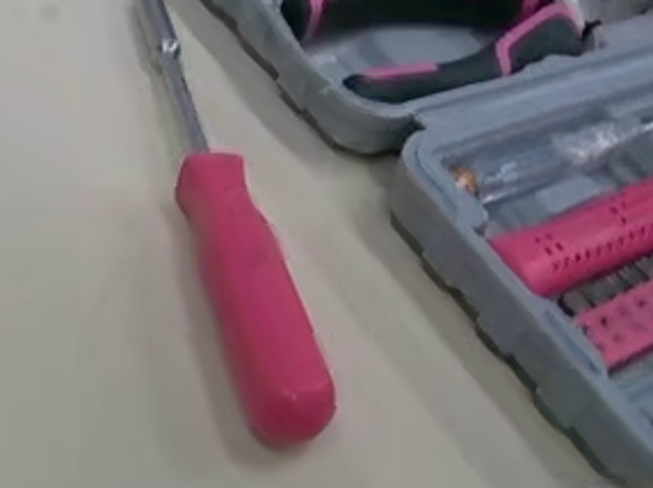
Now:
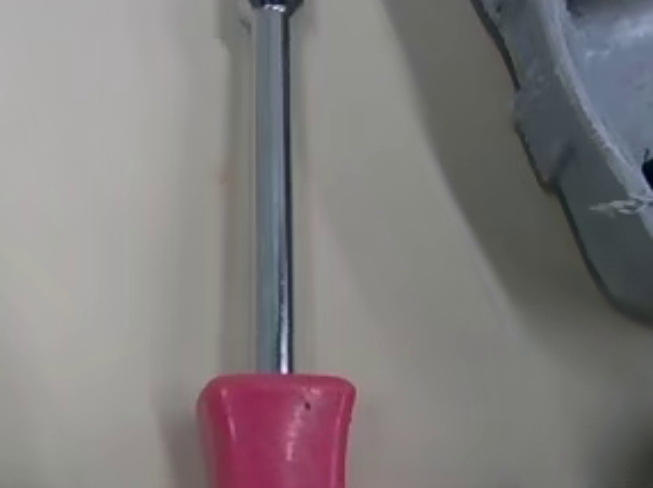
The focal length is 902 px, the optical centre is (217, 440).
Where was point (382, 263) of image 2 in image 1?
[238, 145]
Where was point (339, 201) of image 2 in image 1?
[212, 125]
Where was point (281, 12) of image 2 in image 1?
[172, 52]
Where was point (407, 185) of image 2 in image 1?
[241, 118]
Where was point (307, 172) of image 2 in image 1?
[195, 116]
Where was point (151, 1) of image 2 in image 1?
[103, 62]
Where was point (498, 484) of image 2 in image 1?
[311, 214]
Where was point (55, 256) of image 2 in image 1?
[89, 152]
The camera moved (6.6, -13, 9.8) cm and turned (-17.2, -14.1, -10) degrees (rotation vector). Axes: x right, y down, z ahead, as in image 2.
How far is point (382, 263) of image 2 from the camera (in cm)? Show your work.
Match in image 1: (238, 145)
Lens distortion: small
Corrected for the turn = (238, 145) rotated by (17.2, 14.1, 10) degrees = (581, -191)
Disparity in y = -191 - 263 = -454 px
Pixels from centre = -191 - 440 = -631 px
Depth = (focal length * move down - pixels from centre * move ahead) / disparity = (902 * (-13) - (-631) * 9.8) / (-454) = (-11726 - (-6183.8)) / (-454) = -5542.2 / (-454) = 12.2 cm
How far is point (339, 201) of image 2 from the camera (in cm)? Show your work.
Match in image 1: (212, 125)
Lens distortion: small
Corrected for the turn = (212, 125) rotated by (17.2, 14.1, 10) degrees = (554, -221)
Disparity in y = -221 - 201 = -422 px
Pixels from centre = -221 - 440 = -661 px
Depth = (focal length * move down - pixels from centre * move ahead) / disparity = (902 * (-13) - (-661) * 9.8) / (-422) = (-11726 - (-6477.8)) / (-422) = -5248.2 / (-422) = 12.4 cm
